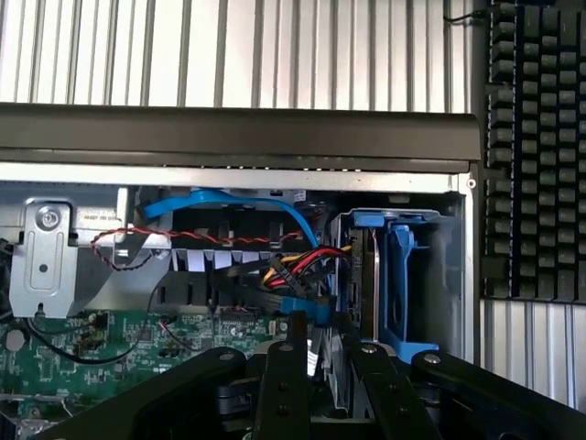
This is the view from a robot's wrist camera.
Tell me the distance from the viewpoint to the blue carrier seen at x=403, y=276. Report lengths in centimetres. No need to be exact.
=> 23 centimetres
What depth would a depth sensor at the camera report for the black keyboard seen at x=536, y=147? Report lengths in centimetres. No need to be exact.
=> 33 centimetres
quick q: point x=549, y=225 farther from cam than point x=136, y=235? Yes or no?
=> yes
If I'm looking through this camera, how far away is the disk seen at x=363, y=276? Report lengths in centimetres. No need to be exact.
=> 21 centimetres
Between point x=102, y=179 and point x=164, y=378, which is at greater depth?
=> point x=102, y=179
Say how far the blue carrier seen at x=403, y=276 is from the black keyboard seen at x=536, y=147. Report lengths in centimetres. No need to be exact.
=> 21 centimetres
How far back from the lens is point x=257, y=47? Report lengths in centimetres. No need to be exact.
=> 39 centimetres
